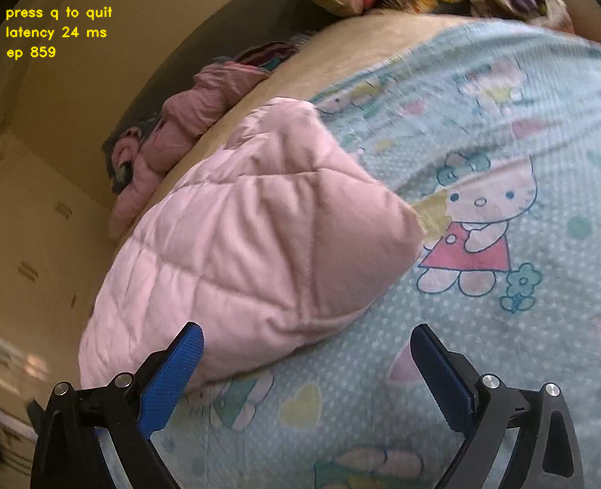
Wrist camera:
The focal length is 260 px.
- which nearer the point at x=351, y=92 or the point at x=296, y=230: the point at x=296, y=230
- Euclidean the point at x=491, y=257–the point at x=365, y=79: 31.6 cm
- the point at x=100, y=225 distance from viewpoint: 213.8 cm
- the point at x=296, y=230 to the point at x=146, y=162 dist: 149.4 cm
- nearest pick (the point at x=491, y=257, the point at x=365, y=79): the point at x=491, y=257
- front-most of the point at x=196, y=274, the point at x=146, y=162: the point at x=196, y=274
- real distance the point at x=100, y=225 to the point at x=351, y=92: 287.3 cm
